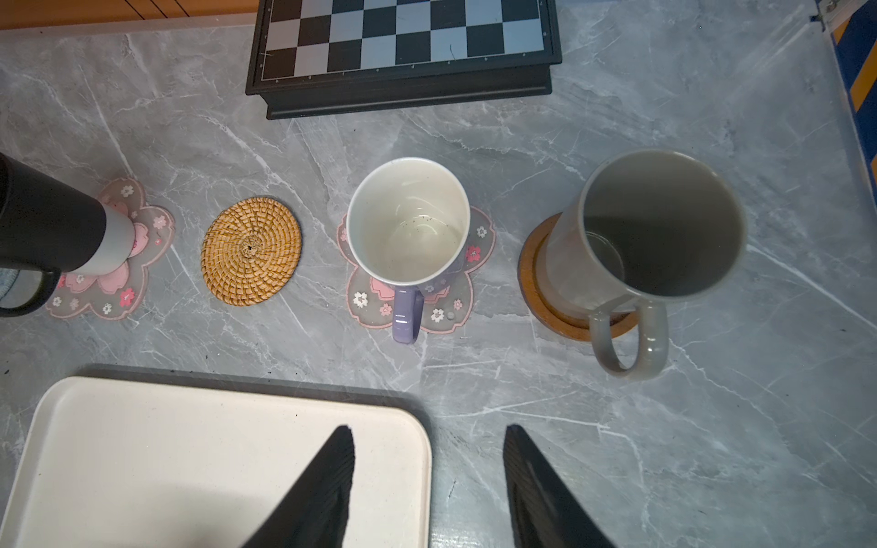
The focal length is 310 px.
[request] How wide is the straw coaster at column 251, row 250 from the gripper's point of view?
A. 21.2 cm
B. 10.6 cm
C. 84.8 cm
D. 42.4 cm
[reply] B
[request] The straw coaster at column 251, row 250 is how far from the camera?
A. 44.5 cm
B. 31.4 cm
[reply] B
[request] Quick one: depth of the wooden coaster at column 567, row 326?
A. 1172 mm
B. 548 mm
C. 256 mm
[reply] C
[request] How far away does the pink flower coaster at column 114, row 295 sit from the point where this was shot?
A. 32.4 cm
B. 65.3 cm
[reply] A
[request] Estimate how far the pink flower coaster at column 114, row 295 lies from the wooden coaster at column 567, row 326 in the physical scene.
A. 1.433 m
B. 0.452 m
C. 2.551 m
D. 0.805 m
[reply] B
